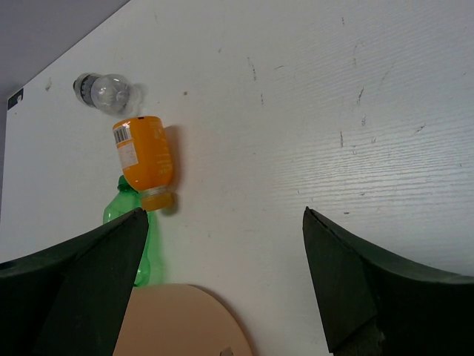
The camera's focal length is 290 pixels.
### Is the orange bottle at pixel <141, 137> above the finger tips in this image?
Yes.

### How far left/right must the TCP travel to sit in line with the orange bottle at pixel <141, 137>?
11.3 centimeters left, roughly.

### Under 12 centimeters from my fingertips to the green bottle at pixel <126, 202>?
no

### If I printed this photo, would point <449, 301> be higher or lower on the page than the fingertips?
Point <449, 301> is lower in the photo.

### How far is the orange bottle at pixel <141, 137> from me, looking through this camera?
The depth is 35.6 centimeters.

